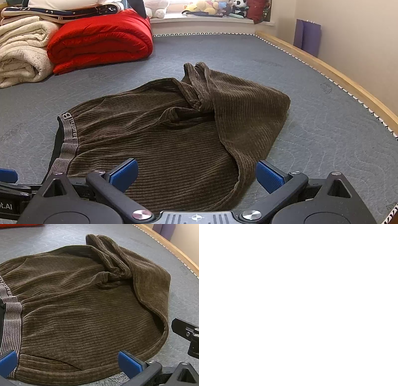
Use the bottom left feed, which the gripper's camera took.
The surface at [135, 273] — depth? (Unit: cm)
It's 43.1cm away.

Is the separation between the surface at [88, 289] and the camera under 20cm? Yes or no?
no

I'd like the distance from the camera to the striped grey waistband @ [10, 316]. (Unit: cm)
That's 26.4cm.

What's the distance from my viewpoint to the surface at [30, 310]? (Unit: cm)
28.9cm or so.

How much further from the lens than the surface at [49, 248] is the surface at [172, 247]? (Unit: cm)
Close to 43.3cm.

Estimate depth: the surface at [137, 313]. (Unit: cm)
The camera is 37.7cm from the surface at [137, 313].

Taking depth into account, what's the distance between the striped grey waistband @ [10, 316] and the surface at [30, 310]? (Unit: cm)
Around 4.3cm.

From this vantage point, how far off is the surface at [134, 334]? (Unit: cm)
The depth is 32.9cm.

